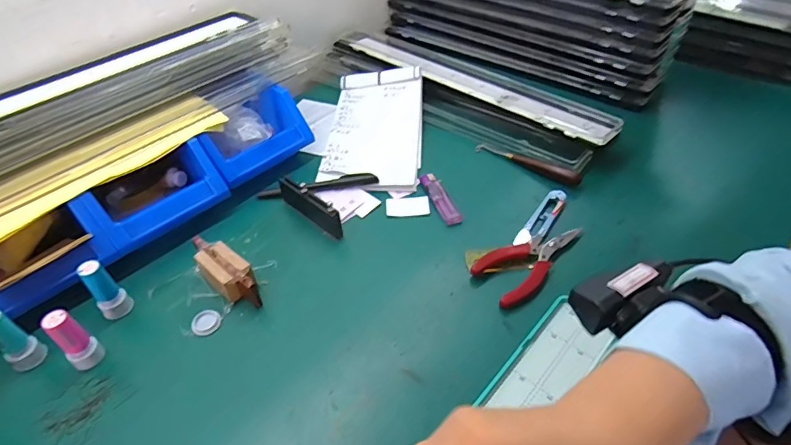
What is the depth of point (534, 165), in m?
0.544
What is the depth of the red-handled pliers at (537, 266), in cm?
44.9
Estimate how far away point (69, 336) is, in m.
0.370
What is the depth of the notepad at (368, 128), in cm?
59.6
